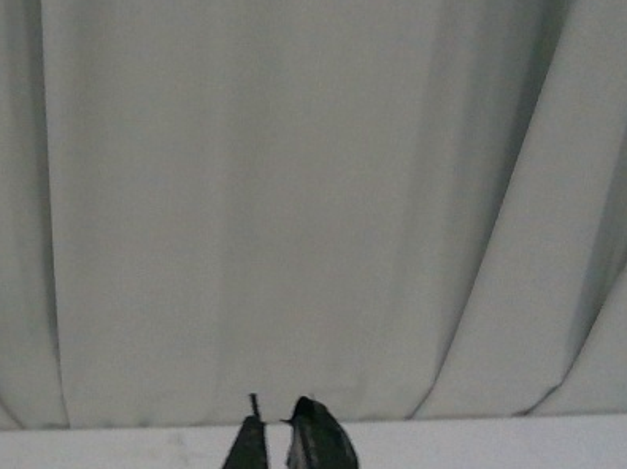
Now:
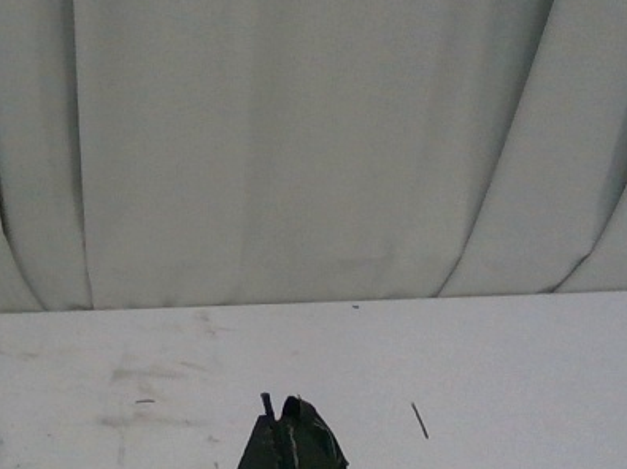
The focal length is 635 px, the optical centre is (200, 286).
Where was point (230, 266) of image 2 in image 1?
[205, 392]
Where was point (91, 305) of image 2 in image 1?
[67, 423]
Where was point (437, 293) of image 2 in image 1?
[412, 416]
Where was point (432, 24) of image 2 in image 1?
[399, 184]
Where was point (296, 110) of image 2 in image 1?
[267, 256]
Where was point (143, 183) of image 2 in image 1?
[118, 320]
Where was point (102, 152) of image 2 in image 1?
[77, 294]
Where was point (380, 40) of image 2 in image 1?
[349, 197]
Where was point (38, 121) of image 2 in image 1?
[14, 266]
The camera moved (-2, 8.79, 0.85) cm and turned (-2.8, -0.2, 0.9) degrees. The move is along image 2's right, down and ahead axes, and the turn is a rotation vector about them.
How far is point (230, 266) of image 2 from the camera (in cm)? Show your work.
Same point in image 1: (205, 392)
Lens distortion: small
Without the rotation = (205, 392) rotated by (2.8, 0.2, -0.9) degrees = (209, 360)
Parallax in y = 360 - 266 = 94 px
Pixels from centre = 360 - 286 = 74 px
Depth = (focal length · move down - pixels from centre · move ahead) / parallax = (635 · 8.79 - 74 · 0.85) / 94 = (5581.65 - 62.9) / 94 = 5518.75 / 94 = 58.7 cm
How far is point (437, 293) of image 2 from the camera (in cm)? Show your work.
Same point in image 1: (412, 416)
Lens distortion: small
Without the rotation = (412, 416) rotated by (2.8, 0.2, -0.9) degrees = (414, 381)
Parallax in y = 381 - 293 = 88 px
Pixels from centre = 381 - 286 = 95 px
Depth = (focal length · move down - pixels from centre · move ahead) / parallax = (635 · 8.79 - 95 · 0.85) / 88 = (5581.65 - 80.75) / 88 = 5500.9 / 88 = 62.5 cm
